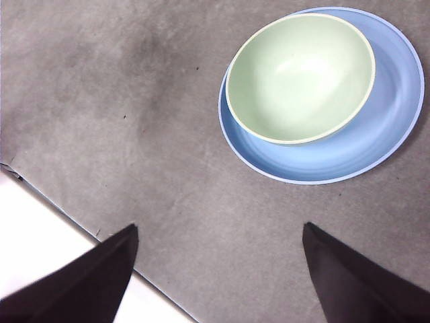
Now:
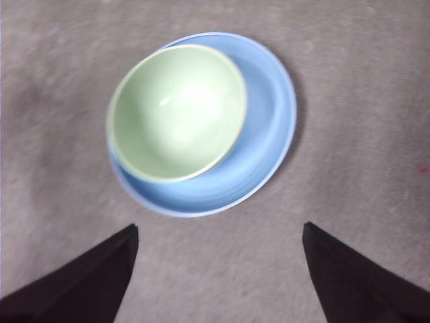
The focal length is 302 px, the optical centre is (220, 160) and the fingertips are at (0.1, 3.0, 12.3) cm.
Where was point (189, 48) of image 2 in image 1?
[321, 17]
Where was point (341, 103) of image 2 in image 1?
out of view
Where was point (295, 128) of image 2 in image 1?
[416, 121]
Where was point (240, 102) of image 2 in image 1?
[366, 80]
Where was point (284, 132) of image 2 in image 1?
[404, 122]
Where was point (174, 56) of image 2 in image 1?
[301, 24]
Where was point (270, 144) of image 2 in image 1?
[383, 132]
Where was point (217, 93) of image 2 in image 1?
[337, 69]
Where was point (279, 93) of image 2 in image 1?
[404, 81]
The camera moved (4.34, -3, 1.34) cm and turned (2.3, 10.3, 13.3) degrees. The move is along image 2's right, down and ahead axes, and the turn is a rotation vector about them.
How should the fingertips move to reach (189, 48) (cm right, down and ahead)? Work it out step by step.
Same point in image 1: (321, 17)
Lens distortion: small
Without the rotation = (321, 17) rotated by (-2.3, -10.3, -13.3) degrees = (231, 24)
Shift in x = 231 − 189 = 42 px
Pixels from centre = 231 − 220 = 11 px
Depth = (focal length × move right − pixels from centre × move ahead) / shift = (302 × 4.34 − 11 × 1.34) / 42 = (1310.68 − 14.74) / 42 = 1295.94 / 42 = 30.9 cm
Right of the camera = (x − centre x) × depth / focal length = (189 − 220) × 30.9 / 302 = -3.2 cm
Down from the camera = (y − centre y) × depth / focal length = (48 − 160) × 30.9 / 302 = -11.5 cm
From the fingertips = (right, down, depth) − fingertips = (-3.2, -11.5, 30.9) − (0.1, 3.0, 12.3) = (-3.3, -14.5, 18.6) cm
Would the fingertips close on that exact spot? no
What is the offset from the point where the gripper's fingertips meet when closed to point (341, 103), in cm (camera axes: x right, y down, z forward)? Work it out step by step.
Same point in image 1: out of view, so can't triangulate
Estimated depth ≈ 30.9 cm
Right of the camera = (x − centre x) × depth / focal length = (341 − 220) × 30.9 / 302 = 12.4 cm
Down from the camera = (y − centre y) × depth / focal length = (103 − 160) × 30.9 / 302 = -5.8 cm
From the fingertips = (right, down, depth) − fingertips = (12.4, -5.8, 30.9) − (0.1, 3.0, 12.3) = (12.3, -8.8, 18.6) cm
Would the fingertips close on that exact spot? no
